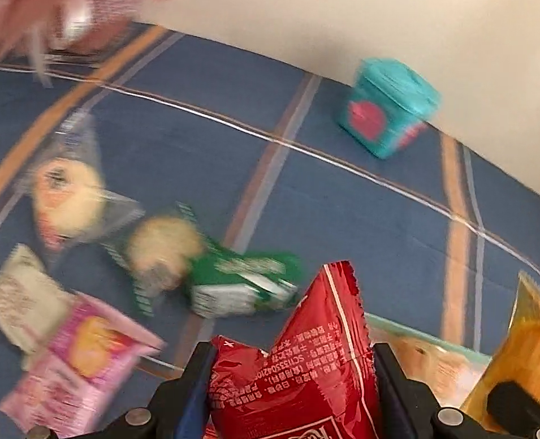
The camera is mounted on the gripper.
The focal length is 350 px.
Between pixel x=395, y=228 and pixel x=171, y=321, the one closer to the camera is pixel x=171, y=321.
Of the two, pixel x=514, y=167 and pixel x=181, y=412, the farther is pixel x=514, y=167.
From where the picture was taken, pixel x=128, y=396 is about 7.4 inches away.
From the lens, pixel x=246, y=306 is about 8.9 inches away.
Pixel x=171, y=321 lies at a distance from pixel x=128, y=396 of about 2.4 inches.
From the lens, pixel x=448, y=377 is about 7.8 inches away.
